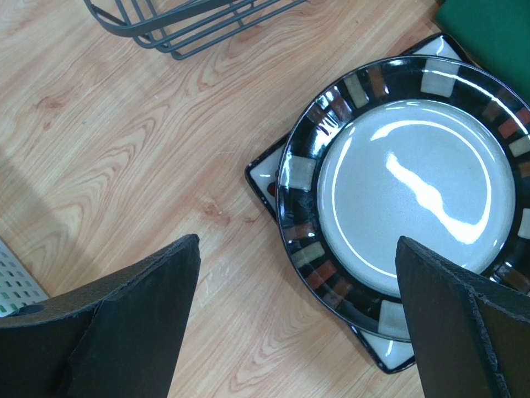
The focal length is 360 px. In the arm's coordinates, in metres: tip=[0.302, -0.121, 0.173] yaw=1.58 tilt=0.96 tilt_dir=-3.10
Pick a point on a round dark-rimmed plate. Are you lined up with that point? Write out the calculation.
Round dark-rimmed plate: at (420, 161)
Where the gripper would land if it went straight down: (306, 241)
Error right in the picture ≈ 0.094 m
Error up in the picture ≈ 0.066 m
Picture right, in the arm's axes = (cos(yaw), sin(yaw)) = (cos(1.58), sin(1.58)) = (-0.009, 1.000)
Picture up, in the arm's axes = (-sin(yaw), cos(yaw)) = (-1.000, -0.009)
Move = error right · picture right + error up · picture up = 0.094 · (-0.009, 1.000) + 0.066 · (-1.000, -0.009) = (-0.067, 0.093) m
Goal = tip + move = (0.302, -0.121) + (-0.067, 0.093) = (0.235, -0.028) m
Distance to move = √((-0.067)² + 0.093²) = 0.115 m
Lined up (within 0.02 m)? 0.115 ≥ 0.02, so no
